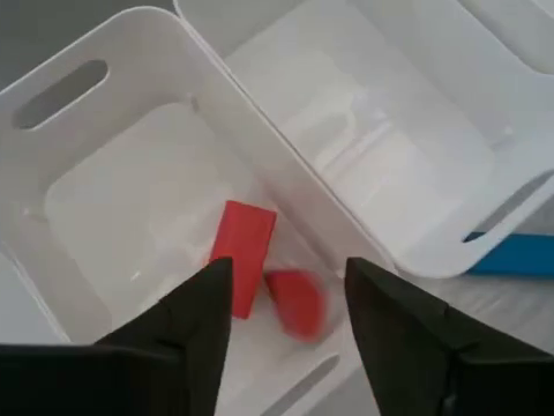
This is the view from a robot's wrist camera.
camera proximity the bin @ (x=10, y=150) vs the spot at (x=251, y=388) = bin @ (x=10, y=150)
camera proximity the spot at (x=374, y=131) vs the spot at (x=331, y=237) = spot at (x=331, y=237)
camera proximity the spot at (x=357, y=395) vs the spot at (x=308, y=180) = spot at (x=308, y=180)
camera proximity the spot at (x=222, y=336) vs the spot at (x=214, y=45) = spot at (x=222, y=336)
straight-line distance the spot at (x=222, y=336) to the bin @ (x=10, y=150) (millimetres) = 178
